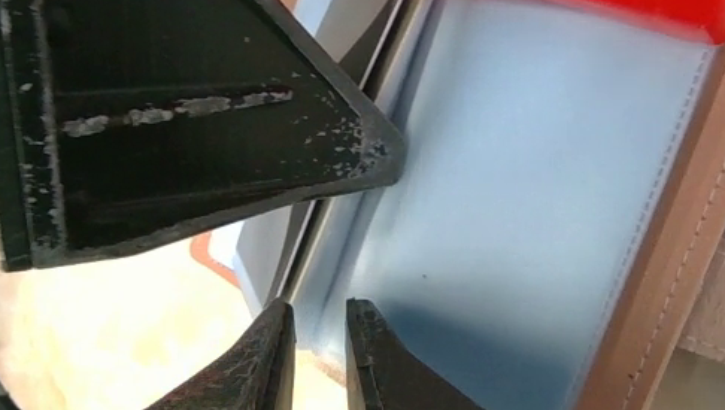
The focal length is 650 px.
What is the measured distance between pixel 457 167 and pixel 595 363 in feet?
0.164

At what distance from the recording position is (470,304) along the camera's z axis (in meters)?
0.139

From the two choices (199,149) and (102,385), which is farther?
(102,385)

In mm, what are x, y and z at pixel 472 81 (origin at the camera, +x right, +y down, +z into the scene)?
(24, -27, 145)

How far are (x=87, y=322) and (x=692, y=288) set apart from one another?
0.260m

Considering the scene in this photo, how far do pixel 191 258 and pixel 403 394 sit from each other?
0.169m

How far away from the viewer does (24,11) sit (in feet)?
0.288

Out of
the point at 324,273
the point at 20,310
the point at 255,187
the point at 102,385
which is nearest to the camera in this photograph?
the point at 255,187

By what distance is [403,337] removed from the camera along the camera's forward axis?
0.148 metres

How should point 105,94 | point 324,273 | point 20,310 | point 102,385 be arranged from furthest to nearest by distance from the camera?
point 20,310 > point 102,385 > point 324,273 > point 105,94

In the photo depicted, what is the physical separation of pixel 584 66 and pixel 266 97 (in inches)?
2.49

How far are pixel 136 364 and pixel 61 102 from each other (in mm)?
184

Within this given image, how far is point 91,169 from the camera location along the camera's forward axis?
4.41 inches

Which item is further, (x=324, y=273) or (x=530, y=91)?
(x=324, y=273)

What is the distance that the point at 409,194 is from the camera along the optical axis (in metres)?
0.152

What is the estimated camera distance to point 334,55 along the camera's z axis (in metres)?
0.173

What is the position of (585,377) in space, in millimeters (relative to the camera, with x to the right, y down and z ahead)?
(43, 33, 124)

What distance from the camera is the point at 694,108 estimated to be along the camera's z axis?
0.399 feet

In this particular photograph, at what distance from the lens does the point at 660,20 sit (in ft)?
0.355

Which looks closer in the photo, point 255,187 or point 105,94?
point 105,94

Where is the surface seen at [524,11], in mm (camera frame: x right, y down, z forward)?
(34, -41, 138)

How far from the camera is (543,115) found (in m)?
0.134
